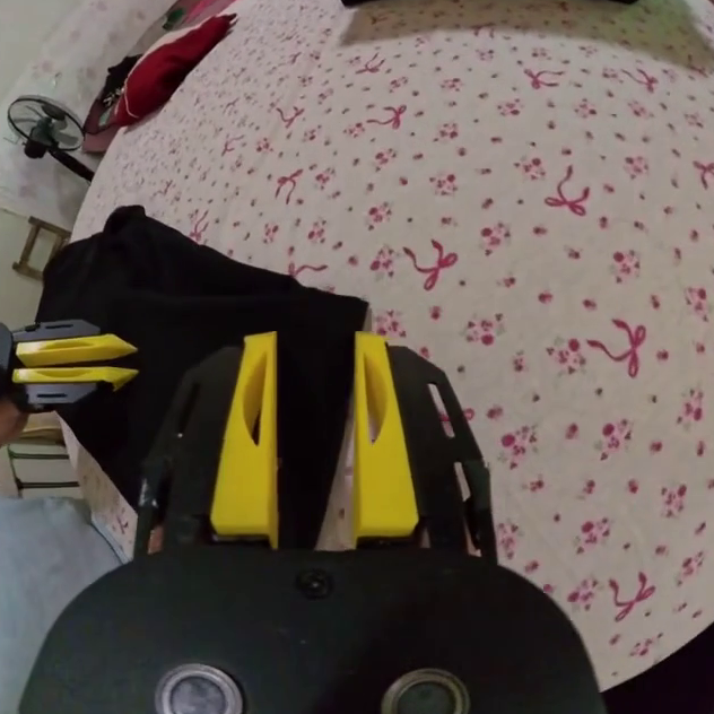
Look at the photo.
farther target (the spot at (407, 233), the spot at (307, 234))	The spot at (307, 234)
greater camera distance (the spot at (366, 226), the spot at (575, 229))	The spot at (366, 226)
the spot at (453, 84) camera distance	7.8 inches
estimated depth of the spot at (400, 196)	8.1 inches
